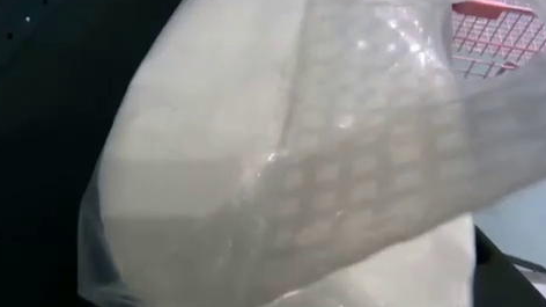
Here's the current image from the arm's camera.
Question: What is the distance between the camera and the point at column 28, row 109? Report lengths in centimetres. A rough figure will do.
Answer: Roughly 28 cm

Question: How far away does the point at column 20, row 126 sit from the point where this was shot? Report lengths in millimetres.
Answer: Roughly 275 mm

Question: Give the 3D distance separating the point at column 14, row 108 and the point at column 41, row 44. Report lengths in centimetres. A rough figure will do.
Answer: Roughly 6 cm

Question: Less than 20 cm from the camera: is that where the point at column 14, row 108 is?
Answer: No

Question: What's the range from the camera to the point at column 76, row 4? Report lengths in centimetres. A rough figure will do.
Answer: Roughly 34 cm

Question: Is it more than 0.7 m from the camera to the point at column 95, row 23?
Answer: No

